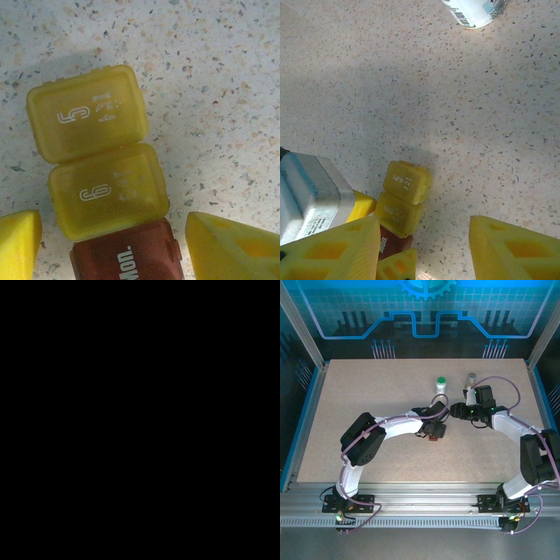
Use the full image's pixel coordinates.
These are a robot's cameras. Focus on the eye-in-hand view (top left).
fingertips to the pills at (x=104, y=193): 1.9 centimeters
